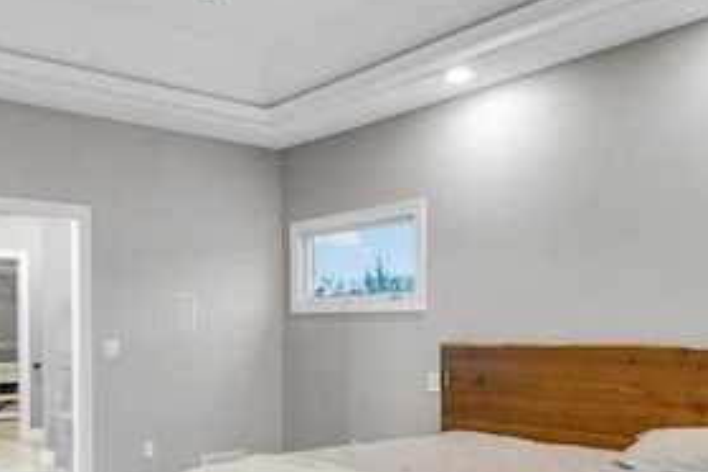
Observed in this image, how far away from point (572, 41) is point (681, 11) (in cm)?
49

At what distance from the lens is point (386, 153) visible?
17.2 ft

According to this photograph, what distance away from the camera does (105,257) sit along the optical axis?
4.90 metres

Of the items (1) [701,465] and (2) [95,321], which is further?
(2) [95,321]

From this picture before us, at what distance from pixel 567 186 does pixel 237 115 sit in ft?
7.26

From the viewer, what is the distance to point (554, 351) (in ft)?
13.7

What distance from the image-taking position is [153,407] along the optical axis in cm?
504

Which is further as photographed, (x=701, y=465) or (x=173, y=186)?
(x=173, y=186)

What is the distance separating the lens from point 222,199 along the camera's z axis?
18.5 ft

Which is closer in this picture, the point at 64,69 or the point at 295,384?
the point at 64,69

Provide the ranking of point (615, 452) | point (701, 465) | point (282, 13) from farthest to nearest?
1. point (282, 13)
2. point (615, 452)
3. point (701, 465)

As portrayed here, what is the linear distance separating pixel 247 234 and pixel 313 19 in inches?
74.1

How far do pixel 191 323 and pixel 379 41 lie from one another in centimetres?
234

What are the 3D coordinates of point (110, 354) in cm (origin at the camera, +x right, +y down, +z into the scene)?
(-168, 81, 485)

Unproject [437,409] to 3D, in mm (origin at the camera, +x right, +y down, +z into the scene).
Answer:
(507, 1120, 4777)

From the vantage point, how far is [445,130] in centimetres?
492

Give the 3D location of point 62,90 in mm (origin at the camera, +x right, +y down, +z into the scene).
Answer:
(-1758, -868, 4345)

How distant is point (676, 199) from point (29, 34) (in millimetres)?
3459

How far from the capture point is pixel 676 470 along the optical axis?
320 centimetres

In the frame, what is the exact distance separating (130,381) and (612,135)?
331 centimetres

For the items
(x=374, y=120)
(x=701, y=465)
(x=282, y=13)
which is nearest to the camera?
(x=701, y=465)

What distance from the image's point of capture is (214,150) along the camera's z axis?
18.5ft

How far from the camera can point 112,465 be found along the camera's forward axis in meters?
4.76
